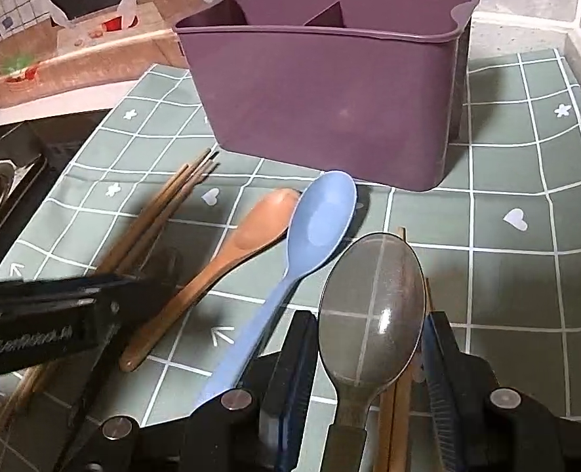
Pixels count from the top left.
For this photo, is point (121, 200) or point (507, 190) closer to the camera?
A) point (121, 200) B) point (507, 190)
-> B) point (507, 190)
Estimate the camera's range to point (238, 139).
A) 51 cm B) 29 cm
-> B) 29 cm
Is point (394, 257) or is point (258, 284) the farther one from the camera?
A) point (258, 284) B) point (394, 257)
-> A) point (258, 284)
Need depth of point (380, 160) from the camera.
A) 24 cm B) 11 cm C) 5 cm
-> A) 24 cm
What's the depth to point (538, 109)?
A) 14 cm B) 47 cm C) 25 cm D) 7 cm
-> C) 25 cm
